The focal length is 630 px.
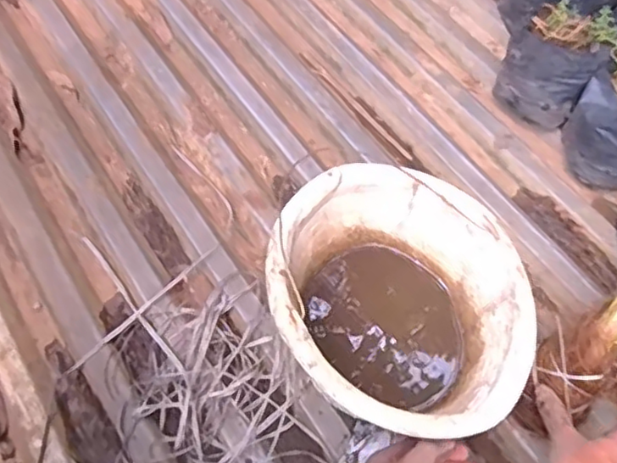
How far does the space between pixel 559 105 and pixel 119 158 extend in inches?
23.15

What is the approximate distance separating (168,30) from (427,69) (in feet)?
1.31

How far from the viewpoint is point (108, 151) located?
2.805ft

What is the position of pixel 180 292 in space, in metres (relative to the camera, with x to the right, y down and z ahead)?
(-0.153, 0.072, 0.757)

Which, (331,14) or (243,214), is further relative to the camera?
(331,14)

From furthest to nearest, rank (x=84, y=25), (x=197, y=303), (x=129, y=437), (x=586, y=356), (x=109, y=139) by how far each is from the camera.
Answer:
(x=84, y=25), (x=109, y=139), (x=197, y=303), (x=129, y=437), (x=586, y=356)

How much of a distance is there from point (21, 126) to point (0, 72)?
10.5 centimetres

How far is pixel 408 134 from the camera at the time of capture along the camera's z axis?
85.2cm

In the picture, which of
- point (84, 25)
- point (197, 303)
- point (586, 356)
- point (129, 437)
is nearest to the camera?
point (586, 356)

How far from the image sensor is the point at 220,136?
2.817ft

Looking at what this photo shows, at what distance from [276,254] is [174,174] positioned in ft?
1.01

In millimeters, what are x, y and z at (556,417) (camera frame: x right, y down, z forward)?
(217, 162, 564)

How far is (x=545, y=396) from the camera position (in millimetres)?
587

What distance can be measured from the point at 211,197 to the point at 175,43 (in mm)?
274

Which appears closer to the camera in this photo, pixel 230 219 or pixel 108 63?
pixel 230 219

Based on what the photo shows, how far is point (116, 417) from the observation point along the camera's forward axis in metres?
0.68

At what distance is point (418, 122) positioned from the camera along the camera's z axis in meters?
0.84

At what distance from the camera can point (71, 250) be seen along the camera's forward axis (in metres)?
0.79

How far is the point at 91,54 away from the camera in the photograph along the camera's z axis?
3.069 feet

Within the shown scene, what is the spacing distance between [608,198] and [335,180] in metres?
0.43

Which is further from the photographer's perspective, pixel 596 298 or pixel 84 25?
pixel 84 25

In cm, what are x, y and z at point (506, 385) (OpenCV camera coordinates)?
(16.4, 12.7, 53.2)

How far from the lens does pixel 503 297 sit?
57.8cm
